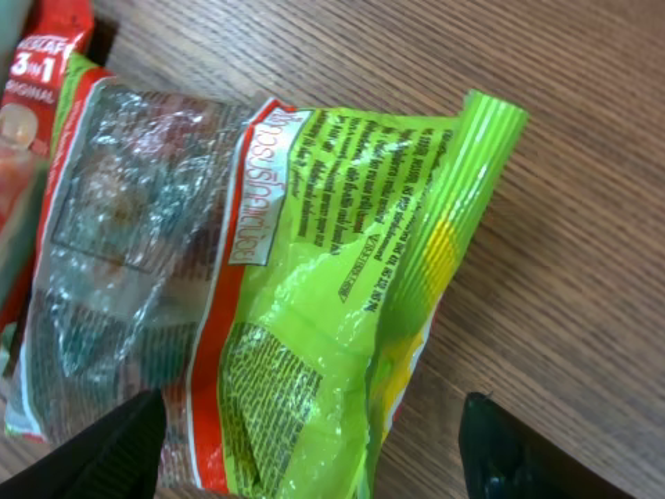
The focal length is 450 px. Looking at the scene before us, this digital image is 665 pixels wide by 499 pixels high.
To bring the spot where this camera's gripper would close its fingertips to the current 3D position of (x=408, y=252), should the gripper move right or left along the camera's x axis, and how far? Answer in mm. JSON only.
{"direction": "right", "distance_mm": 22}

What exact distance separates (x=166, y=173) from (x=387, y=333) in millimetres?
77

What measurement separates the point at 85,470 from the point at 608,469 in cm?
14.7

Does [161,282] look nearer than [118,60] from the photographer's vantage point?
Yes

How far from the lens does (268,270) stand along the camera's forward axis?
129 millimetres

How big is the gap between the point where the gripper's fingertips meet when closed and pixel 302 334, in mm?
31

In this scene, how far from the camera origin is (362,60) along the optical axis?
0.493 ft

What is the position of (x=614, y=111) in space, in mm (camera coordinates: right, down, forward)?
(85, -42, 139)

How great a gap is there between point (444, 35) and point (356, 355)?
0.346 ft

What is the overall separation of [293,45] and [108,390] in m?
0.13

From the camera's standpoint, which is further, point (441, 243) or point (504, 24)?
point (504, 24)

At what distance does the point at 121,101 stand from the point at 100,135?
12 mm

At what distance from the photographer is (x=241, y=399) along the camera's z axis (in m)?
0.13

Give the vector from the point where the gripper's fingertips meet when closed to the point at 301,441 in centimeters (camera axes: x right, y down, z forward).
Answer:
(-0.4, 1.8, 2.7)

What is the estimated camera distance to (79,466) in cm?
6.2

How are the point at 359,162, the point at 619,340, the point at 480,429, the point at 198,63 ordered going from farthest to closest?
the point at 198,63, the point at 619,340, the point at 359,162, the point at 480,429

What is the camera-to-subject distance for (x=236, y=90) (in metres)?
0.16

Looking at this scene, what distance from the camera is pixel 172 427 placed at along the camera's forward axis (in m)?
0.14

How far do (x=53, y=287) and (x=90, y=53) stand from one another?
0.09m

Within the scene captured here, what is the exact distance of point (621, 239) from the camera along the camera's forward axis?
0.14 metres

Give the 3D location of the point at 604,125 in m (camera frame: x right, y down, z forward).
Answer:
(0.082, -0.038, 0.139)

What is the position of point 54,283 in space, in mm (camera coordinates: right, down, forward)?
(-85, 10, 133)

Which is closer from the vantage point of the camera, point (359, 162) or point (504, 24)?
point (359, 162)

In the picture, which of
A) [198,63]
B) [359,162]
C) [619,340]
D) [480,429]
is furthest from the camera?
[198,63]

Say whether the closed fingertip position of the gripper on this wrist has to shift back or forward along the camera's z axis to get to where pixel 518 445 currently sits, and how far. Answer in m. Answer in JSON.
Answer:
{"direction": "back", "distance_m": 0.024}

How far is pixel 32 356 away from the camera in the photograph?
0.446ft

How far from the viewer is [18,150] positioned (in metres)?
0.14
